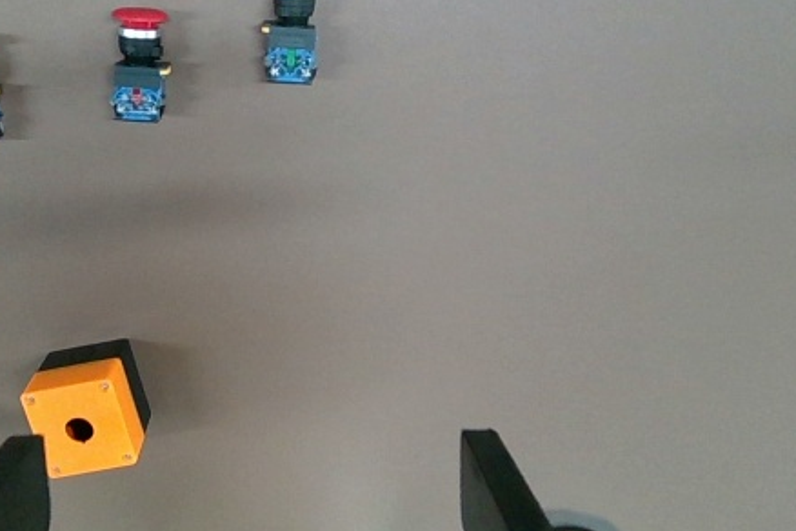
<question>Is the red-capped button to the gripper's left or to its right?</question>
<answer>left</answer>
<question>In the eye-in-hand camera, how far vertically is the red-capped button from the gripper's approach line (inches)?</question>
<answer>up: 5.5 inches</answer>
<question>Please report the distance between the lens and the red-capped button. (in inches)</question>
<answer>19.0 inches</answer>
